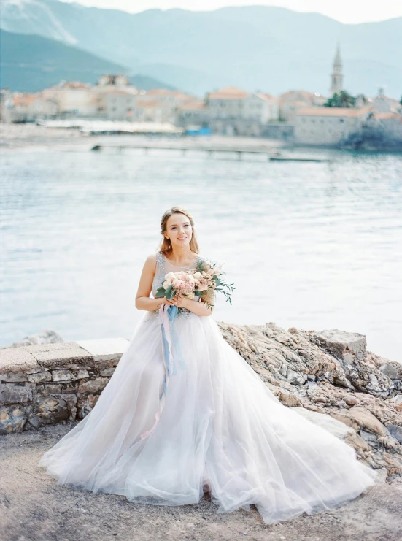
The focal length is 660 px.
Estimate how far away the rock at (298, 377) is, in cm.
339.8
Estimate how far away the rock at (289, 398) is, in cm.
302.0
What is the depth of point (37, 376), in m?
2.801
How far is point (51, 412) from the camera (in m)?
2.854
